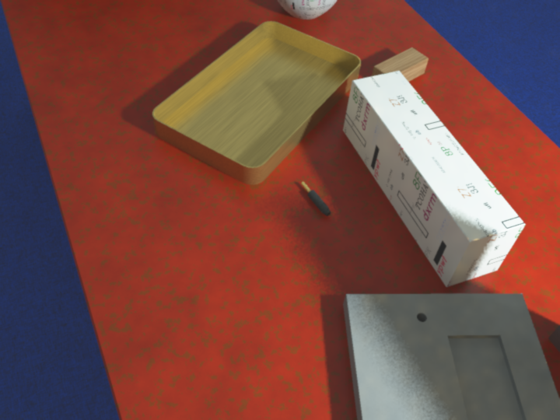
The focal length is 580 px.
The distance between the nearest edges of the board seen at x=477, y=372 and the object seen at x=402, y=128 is 0.7 in.
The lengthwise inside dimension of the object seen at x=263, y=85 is 10.1 in.
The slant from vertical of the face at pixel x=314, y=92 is 90°.
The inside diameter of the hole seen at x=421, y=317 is 0.4 in.
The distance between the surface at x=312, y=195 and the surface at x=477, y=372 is 9.8 in.
